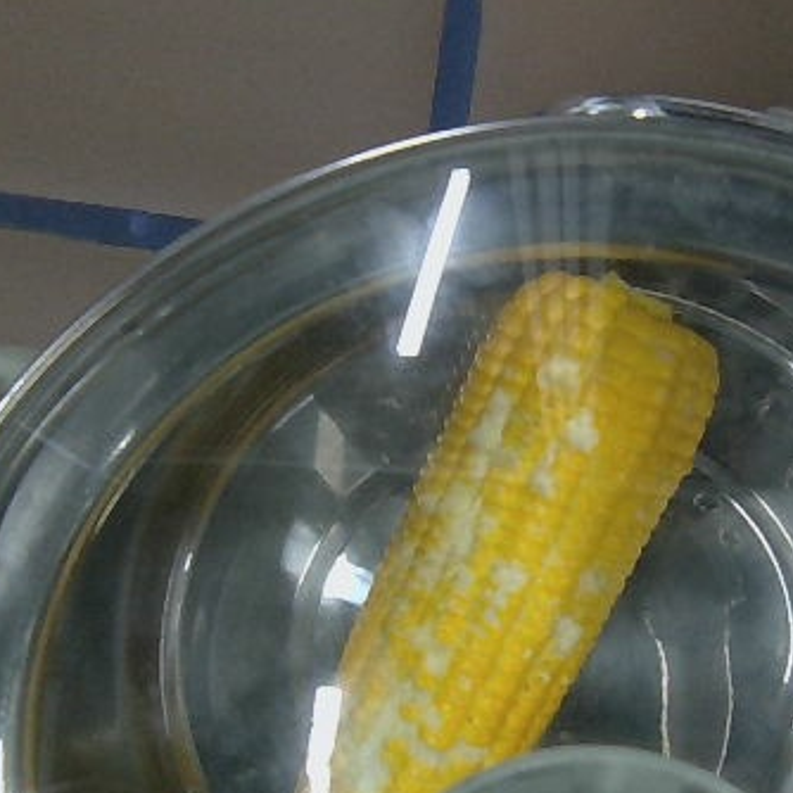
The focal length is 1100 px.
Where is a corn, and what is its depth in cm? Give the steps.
Position in the image: (568, 442)
Opposite edges: (371, 596), (564, 692)
Apparent size = sqrt((564 - 371)^2 + (692 - 596)^2) = 216 px
Physical size: about 4.6 cm
Depth = focal length * physical size / apparent size = 1100 * 4.6 / 216 = 23.4 cm
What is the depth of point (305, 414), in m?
0.243
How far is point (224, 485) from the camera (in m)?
0.243
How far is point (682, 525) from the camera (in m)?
0.281
